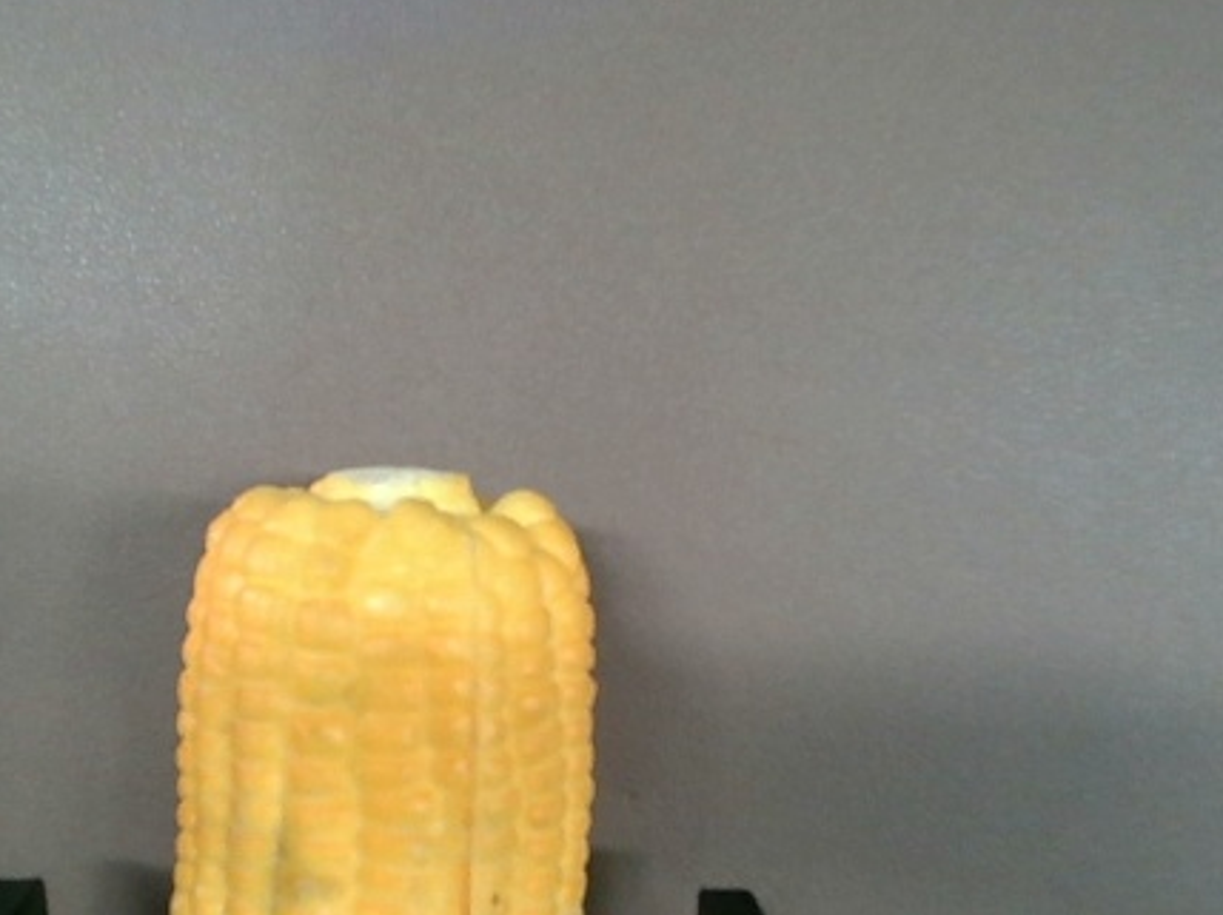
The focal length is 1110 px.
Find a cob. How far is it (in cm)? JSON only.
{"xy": [386, 796], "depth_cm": 11.9}
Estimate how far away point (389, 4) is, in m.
0.159
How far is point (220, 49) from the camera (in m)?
0.160
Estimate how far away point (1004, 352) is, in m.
0.158
